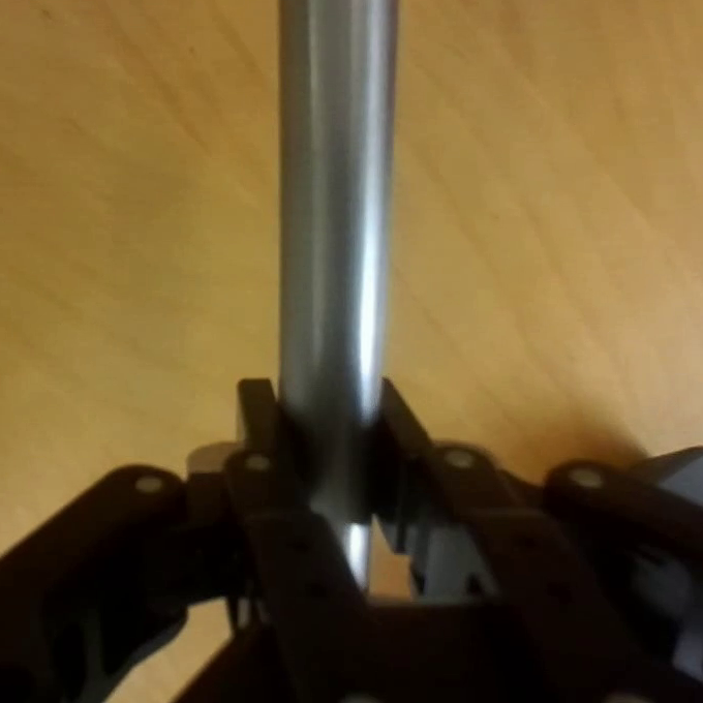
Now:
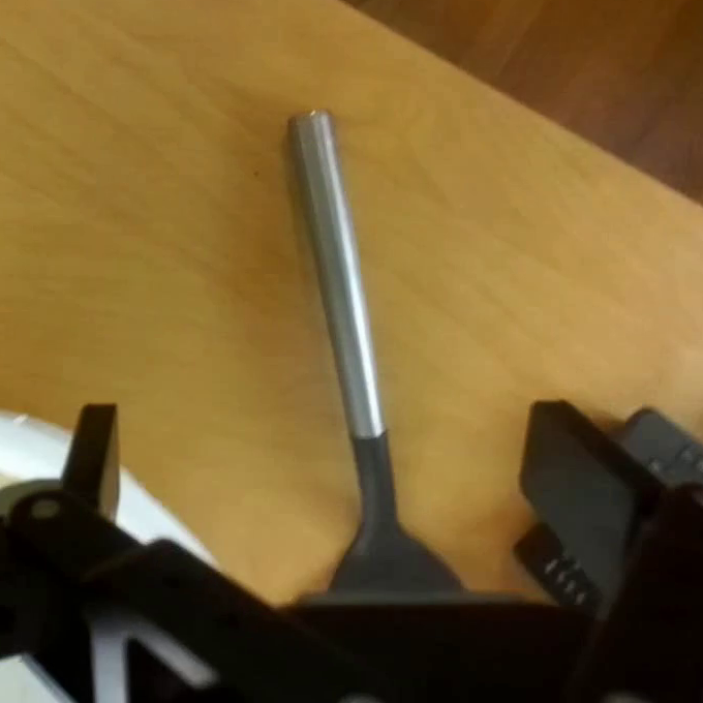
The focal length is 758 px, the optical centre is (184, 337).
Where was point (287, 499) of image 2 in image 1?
[160, 440]
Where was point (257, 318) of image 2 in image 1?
[190, 159]
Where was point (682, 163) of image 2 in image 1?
hidden
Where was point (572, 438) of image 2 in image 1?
on the gripper
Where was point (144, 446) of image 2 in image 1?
out of view
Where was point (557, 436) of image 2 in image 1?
on the gripper
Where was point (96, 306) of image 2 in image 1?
out of view
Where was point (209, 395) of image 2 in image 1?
[86, 257]
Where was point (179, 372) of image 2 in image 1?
[49, 210]
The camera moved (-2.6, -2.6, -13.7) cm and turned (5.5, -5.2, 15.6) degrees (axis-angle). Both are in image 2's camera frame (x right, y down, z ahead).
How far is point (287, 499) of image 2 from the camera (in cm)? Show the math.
In image 1: (160, 440)
Lens distortion: small
Without the rotation = (160, 440) rotated by (-5.5, 5.2, -15.6) degrees = (267, 508)
Shift in x = 267 − 287 = -20 px
Pixels from centre = 267 − 184 = 83 px
Depth = (focal length × move right − pixels from centre × move ahead) ÷ shift = (758 × (-2.6) − 83 × (-13.7)) ÷ (-20) = (-1970.8 − (-1137.1)) ÷ (-20) = -833.7 ÷ (-20) = 41.7 cm
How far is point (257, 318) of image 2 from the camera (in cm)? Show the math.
In image 1: (190, 159)
Lens distortion: small
Without the rotation = (190, 159) rotated by (-5.5, 5.2, -15.6) degrees = (220, 229)
Shift in y = 229 − 318 = -89 px
Pixels from centre = 229 − 337 = -108 px
Depth = (focal length × move down − pixels from centre × move ahead) ÷ shift = (758 × (-2.6) − (-108) × (-13.7)) ÷ (-89) = (-1970.8 − 1479.6) ÷ (-89) = -3450.4 ÷ (-89) = 38.8 cm
